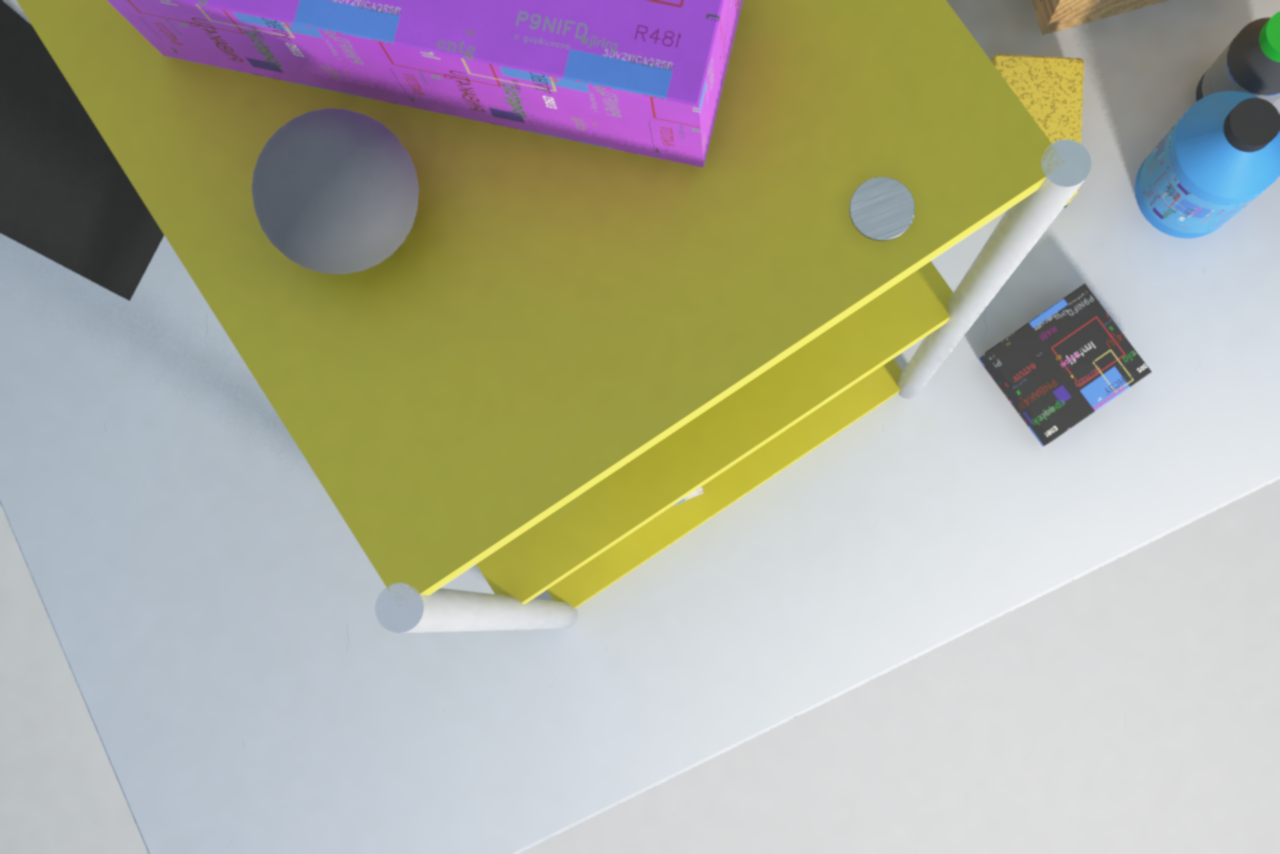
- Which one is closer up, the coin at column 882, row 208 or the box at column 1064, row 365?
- The coin
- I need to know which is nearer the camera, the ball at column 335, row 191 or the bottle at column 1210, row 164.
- The ball
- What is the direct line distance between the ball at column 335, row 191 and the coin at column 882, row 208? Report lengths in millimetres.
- Approx. 191 millimetres
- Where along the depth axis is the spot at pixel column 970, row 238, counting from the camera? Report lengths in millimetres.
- Approx. 1072 millimetres
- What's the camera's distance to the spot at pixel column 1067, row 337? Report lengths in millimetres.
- Approx. 1029 millimetres
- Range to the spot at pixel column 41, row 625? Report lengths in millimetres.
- Approx. 1986 millimetres
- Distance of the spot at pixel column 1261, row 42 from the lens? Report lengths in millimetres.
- Approx. 967 millimetres
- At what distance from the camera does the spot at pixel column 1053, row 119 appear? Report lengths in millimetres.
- Approx. 1039 millimetres
